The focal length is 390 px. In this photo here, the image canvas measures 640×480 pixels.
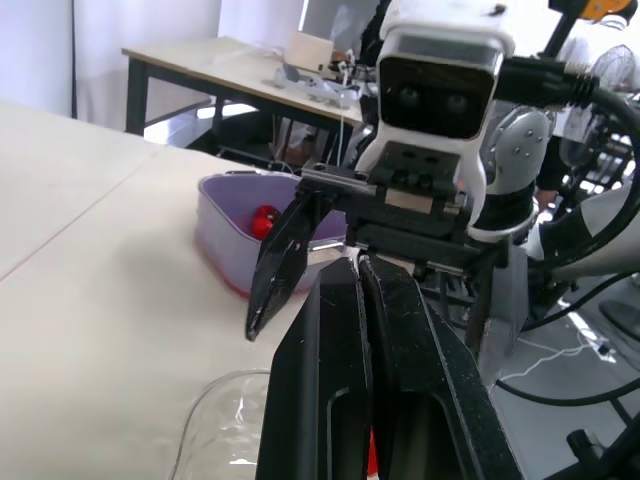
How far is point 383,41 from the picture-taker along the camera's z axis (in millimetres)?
129

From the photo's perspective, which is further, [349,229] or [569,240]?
[569,240]

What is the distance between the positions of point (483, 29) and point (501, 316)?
9.3cm

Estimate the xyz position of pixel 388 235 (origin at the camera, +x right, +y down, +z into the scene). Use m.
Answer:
(0.028, -0.002, 0.162)

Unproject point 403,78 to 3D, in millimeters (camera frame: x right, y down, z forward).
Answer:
(27, -54, 131)

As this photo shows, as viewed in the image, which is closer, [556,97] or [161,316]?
[556,97]

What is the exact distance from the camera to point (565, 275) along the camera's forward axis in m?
0.308

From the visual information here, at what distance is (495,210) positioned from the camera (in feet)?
0.930

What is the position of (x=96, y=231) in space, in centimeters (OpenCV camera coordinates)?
(-23.8, -0.9, 41.3)

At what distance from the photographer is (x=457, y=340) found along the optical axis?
0.210ft

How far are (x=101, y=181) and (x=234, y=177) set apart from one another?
0.604 ft

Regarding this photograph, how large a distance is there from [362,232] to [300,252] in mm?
28

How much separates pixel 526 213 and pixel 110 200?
0.444 metres

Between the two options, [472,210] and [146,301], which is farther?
[146,301]

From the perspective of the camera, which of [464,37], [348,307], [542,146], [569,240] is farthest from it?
[569,240]

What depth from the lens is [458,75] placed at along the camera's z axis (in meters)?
0.123

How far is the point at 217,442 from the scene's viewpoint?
25.5 centimetres

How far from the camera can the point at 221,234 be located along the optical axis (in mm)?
372

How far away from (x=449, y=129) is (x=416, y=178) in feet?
0.071

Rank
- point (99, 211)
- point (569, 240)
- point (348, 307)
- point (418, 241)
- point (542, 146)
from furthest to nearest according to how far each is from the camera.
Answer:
point (99, 211) → point (569, 240) → point (542, 146) → point (418, 241) → point (348, 307)

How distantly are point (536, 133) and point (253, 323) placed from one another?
0.679ft

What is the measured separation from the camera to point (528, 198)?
0.912 ft

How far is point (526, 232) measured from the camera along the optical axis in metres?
0.295
